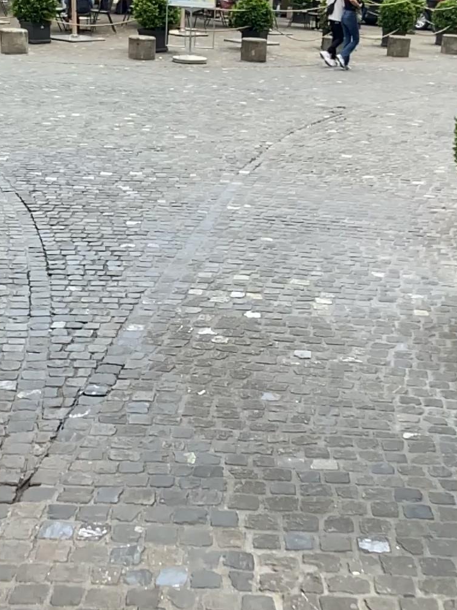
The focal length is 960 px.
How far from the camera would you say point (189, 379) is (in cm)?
393

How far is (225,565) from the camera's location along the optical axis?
2646 millimetres

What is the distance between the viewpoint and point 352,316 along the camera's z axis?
478 cm

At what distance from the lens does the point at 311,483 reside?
122 inches

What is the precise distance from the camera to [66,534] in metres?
2.76

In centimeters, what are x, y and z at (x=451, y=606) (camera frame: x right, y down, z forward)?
(58, 78, 246)

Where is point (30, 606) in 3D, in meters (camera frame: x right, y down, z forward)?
(-0.50, 0.76, 2.42)

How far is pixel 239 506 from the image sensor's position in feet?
9.71

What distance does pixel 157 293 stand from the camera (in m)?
5.00

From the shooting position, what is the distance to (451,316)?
483 cm

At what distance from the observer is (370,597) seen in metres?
2.50
